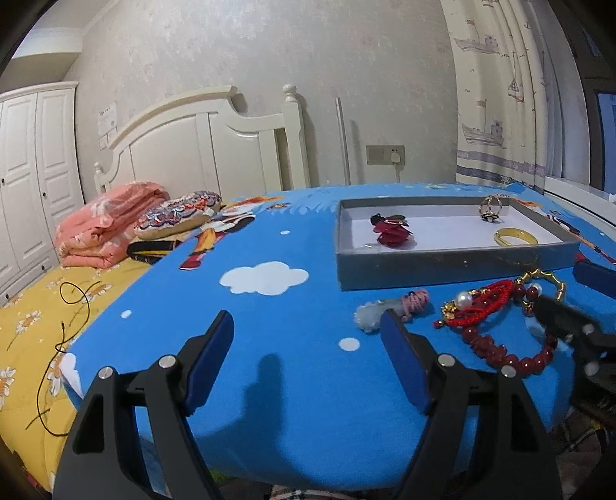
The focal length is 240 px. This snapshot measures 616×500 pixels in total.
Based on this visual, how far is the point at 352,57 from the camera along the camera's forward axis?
0.77 meters

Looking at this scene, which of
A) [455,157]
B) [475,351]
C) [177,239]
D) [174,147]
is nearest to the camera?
[475,351]

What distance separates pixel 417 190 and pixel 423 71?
2.519 ft

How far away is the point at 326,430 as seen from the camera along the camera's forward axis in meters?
0.09

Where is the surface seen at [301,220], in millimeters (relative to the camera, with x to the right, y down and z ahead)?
(-10, -50, 368)

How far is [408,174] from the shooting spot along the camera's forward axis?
96.2 cm

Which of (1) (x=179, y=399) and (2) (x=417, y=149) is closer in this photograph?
(1) (x=179, y=399)

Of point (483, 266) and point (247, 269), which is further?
point (247, 269)

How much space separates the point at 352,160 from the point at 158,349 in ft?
3.33

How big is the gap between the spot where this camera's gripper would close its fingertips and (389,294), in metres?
0.08

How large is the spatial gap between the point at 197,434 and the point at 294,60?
1.20 meters

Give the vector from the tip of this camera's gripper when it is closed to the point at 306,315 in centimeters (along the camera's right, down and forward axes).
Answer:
(0.0, 1.0, 3.6)

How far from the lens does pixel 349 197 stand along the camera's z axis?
0.47m

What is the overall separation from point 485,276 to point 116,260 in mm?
1141

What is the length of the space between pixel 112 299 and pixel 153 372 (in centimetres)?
65.6

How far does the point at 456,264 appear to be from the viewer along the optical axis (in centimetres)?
16.2

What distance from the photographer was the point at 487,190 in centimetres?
45.6

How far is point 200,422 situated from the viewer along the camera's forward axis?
0.09 m

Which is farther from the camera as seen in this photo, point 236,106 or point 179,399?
point 236,106

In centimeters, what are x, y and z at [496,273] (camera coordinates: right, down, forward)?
(16.7, 1.8, 16.0)

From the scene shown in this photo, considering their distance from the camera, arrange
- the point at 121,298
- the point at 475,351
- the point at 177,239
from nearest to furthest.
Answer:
the point at 475,351
the point at 121,298
the point at 177,239

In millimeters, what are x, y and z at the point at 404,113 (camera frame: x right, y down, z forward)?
(422, -612, 846)

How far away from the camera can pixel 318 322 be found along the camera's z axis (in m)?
0.16

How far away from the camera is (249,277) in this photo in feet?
0.74

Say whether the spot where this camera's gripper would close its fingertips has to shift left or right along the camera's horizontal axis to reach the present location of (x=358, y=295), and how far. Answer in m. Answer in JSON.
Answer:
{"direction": "right", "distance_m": 0.040}

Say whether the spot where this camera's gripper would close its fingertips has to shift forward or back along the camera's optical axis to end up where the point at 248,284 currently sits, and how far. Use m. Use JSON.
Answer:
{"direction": "forward", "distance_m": 0.085}

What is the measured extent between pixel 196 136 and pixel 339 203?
1.03 m
